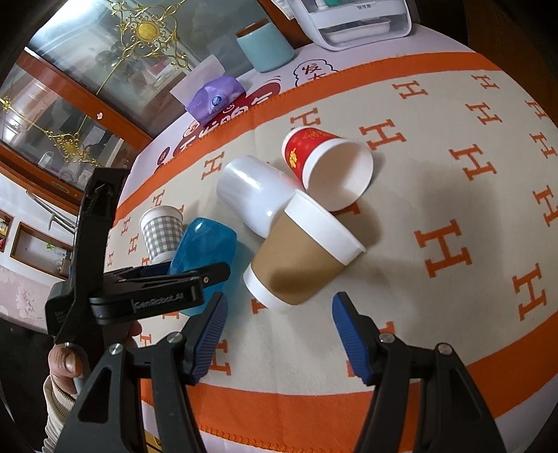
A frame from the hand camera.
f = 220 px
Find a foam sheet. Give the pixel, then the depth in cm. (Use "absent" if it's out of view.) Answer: absent
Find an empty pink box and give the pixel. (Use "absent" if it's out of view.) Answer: absent
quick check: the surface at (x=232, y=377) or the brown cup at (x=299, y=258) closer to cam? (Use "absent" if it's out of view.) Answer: brown cup at (x=299, y=258)
